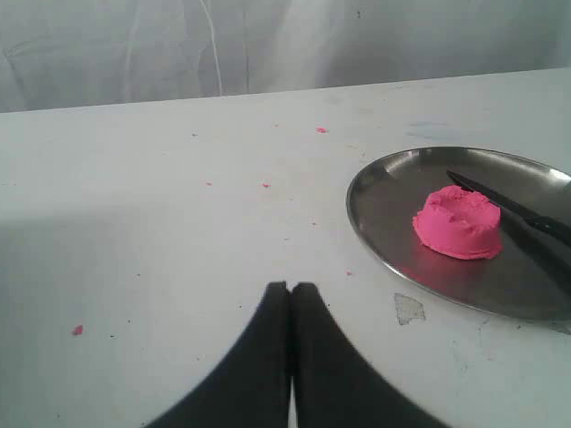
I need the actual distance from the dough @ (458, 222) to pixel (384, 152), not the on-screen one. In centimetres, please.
18.7 centimetres
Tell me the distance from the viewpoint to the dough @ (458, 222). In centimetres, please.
38.3 centimetres
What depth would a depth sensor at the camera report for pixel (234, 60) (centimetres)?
75.6 centimetres
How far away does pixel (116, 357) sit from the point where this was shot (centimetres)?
31.4 centimetres
